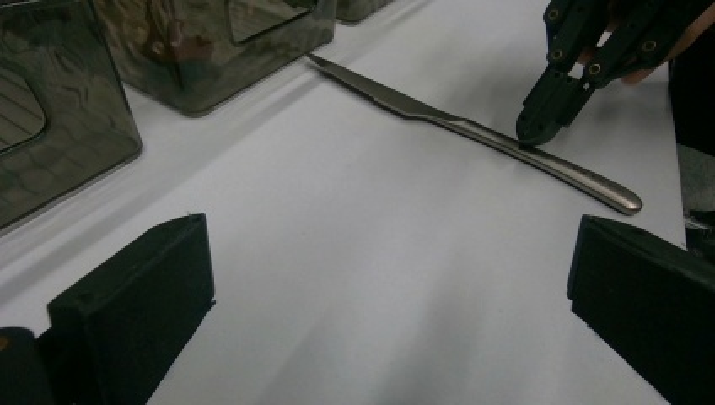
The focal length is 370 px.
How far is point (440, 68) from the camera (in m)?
0.290
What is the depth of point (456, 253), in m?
0.168
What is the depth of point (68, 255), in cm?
14.7
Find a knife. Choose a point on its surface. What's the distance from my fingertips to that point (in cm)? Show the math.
Where the fingertips would meet: pixel (388, 226), depth ≈ 11.4 cm
Knife: pixel (410, 108), depth ≈ 24.1 cm
Ahead = object depth - fingertip depth = 24.1 - 11.4 = 12.7 cm
Right of the fingertips ≈ 2.5 cm
Down from the fingertips ≈ -6.9 cm
Straight-line distance = √(ahead² + right² + down²) = √(12.7² + 2.5² + (-6.9)²) = 14.7 cm
